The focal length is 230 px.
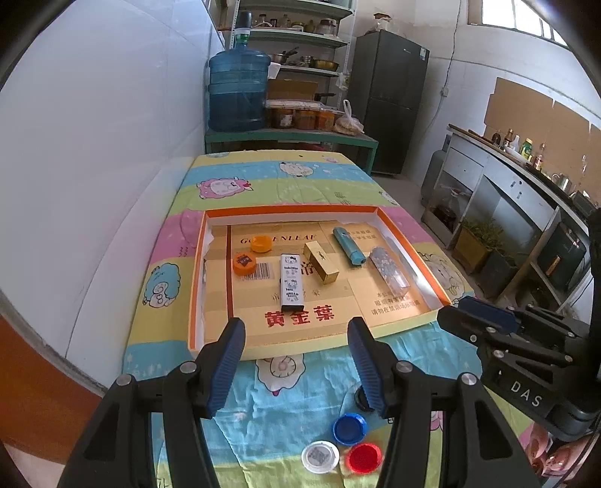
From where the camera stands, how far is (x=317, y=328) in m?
0.24

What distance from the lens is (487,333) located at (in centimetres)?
9.8

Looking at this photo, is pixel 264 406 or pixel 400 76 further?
pixel 400 76

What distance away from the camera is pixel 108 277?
0.605 ft

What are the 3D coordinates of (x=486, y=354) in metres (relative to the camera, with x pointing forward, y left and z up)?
(0.089, -0.105, -0.051)

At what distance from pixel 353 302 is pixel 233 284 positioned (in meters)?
0.14

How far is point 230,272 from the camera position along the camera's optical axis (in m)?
0.28

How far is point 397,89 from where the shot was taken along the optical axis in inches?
57.86

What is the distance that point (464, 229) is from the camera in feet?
3.69

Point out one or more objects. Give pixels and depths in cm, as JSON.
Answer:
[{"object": "gold box", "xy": [321, 262], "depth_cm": 28.6}, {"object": "tray", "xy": [197, 285], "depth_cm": 23.9}, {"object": "white tin", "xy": [320, 457], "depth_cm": 14.3}, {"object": "teal lighter", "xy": [348, 246], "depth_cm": 32.5}, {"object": "cloth", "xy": [240, 424], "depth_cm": 15.9}]

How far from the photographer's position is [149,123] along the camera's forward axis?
0.27 m

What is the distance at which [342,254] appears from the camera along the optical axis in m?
0.33

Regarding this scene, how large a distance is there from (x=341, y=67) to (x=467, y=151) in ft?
4.34

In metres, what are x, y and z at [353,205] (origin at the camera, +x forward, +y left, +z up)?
(0.386, -0.097, 0.098)

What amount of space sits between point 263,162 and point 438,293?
0.54 m

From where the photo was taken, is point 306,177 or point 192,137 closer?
point 306,177

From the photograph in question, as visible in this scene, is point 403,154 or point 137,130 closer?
point 137,130

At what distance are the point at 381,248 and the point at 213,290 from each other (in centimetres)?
23.5
